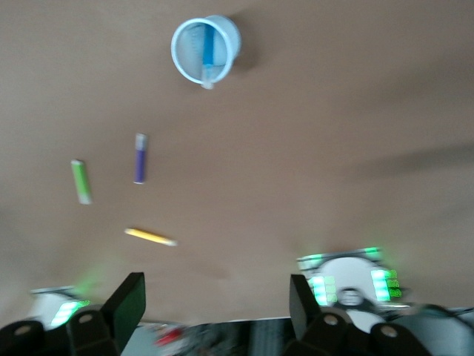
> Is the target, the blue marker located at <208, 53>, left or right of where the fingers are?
left
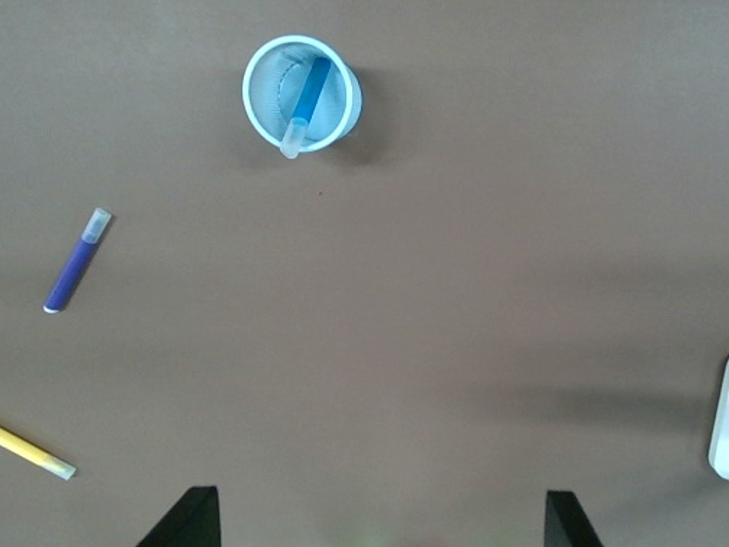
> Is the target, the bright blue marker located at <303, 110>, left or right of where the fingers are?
left
